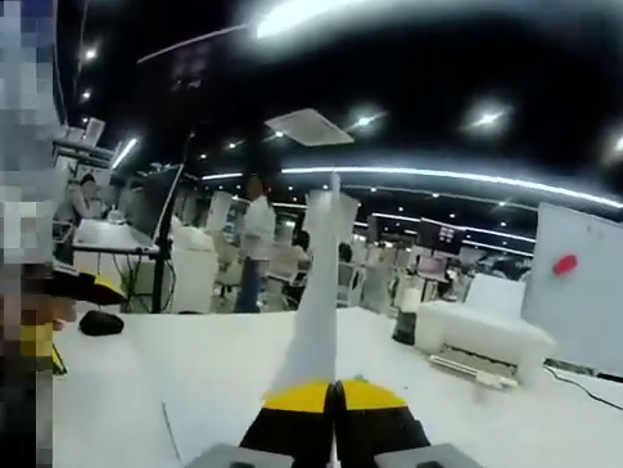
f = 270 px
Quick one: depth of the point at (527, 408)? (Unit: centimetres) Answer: 34.2 centimetres.
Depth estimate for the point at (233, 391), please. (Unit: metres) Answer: About 0.347 metres from the camera.
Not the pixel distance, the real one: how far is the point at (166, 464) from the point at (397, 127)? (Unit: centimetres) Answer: They're about 374.6 centimetres apart.
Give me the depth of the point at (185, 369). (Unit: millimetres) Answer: That's 371 millimetres.
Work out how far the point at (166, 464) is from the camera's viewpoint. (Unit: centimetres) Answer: It's roughly 16.5 centimetres from the lens.
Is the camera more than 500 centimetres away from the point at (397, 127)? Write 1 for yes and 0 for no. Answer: 0
